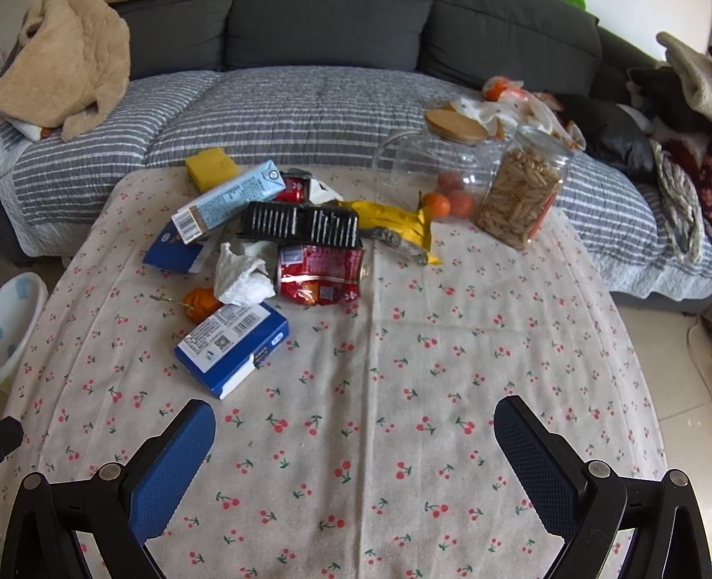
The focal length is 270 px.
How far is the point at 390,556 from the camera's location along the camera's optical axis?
177mm

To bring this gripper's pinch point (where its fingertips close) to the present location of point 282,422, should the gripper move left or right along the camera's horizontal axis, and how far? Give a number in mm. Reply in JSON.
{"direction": "left", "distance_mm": 59}

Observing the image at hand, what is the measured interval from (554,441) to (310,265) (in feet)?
0.840

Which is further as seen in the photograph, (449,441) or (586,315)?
(586,315)

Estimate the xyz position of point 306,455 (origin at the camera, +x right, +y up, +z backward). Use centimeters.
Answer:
(-3.8, -11.7, -22.5)

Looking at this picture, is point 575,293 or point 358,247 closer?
point 358,247

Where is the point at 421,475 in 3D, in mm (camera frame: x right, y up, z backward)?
(49, -133, -220)

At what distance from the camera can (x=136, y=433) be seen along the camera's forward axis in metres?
0.210

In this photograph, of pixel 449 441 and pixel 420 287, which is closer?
pixel 449 441

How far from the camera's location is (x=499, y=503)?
8.09 inches

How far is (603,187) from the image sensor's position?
519 mm

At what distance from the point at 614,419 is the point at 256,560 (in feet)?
1.200

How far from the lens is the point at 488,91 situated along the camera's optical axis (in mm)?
693

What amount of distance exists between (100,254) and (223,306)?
230mm

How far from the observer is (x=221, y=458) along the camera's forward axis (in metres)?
0.213

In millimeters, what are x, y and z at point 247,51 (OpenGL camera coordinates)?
(-307, 691, -685)

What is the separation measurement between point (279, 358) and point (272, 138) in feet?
1.198

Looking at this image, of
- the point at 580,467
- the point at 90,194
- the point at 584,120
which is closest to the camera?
the point at 580,467

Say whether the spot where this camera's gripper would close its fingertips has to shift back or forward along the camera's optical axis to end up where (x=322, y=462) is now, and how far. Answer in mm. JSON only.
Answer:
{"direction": "forward", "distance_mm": 93}

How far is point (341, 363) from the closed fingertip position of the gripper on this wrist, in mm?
152

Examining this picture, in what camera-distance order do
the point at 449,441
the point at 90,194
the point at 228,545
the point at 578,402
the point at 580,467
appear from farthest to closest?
the point at 90,194, the point at 578,402, the point at 449,441, the point at 228,545, the point at 580,467

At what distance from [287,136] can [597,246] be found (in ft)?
2.197

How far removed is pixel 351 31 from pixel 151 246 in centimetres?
79.0

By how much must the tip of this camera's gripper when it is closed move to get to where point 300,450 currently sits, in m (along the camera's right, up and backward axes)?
(-0.044, -0.077, -0.098)

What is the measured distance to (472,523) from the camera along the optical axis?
19.5 cm

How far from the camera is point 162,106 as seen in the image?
538mm

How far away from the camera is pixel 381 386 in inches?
10.43
